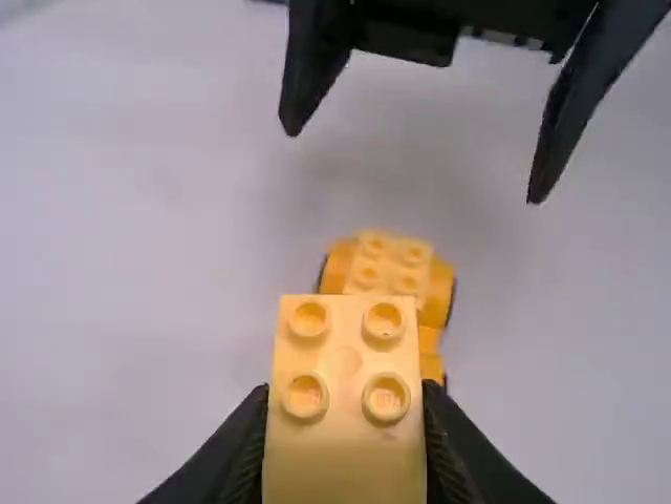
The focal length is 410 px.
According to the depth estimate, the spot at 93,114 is 293 mm from the camera.
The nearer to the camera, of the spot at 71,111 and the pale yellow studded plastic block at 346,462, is the pale yellow studded plastic block at 346,462.
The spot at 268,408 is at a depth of 83 mm.
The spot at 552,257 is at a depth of 230 mm.
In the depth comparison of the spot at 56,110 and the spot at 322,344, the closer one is the spot at 322,344.
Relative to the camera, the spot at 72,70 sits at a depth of 331 mm.
